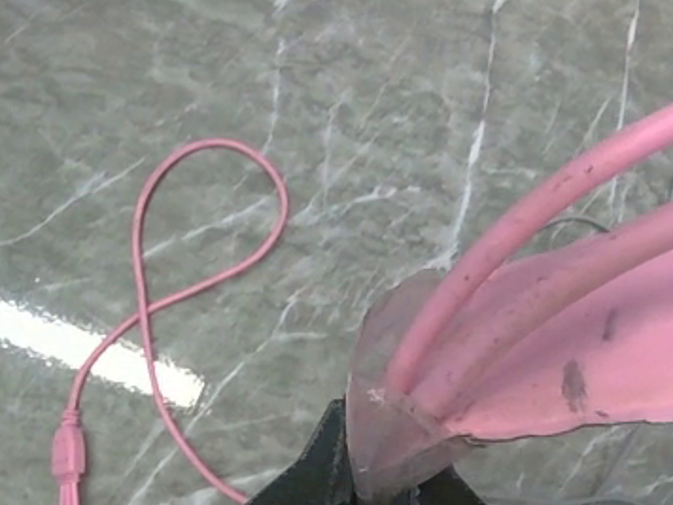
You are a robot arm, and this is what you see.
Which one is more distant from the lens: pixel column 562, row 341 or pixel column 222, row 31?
pixel column 222, row 31
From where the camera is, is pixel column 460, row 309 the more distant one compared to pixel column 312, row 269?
No.
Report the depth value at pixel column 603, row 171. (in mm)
96
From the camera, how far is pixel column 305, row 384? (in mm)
407
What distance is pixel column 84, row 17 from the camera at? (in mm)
439
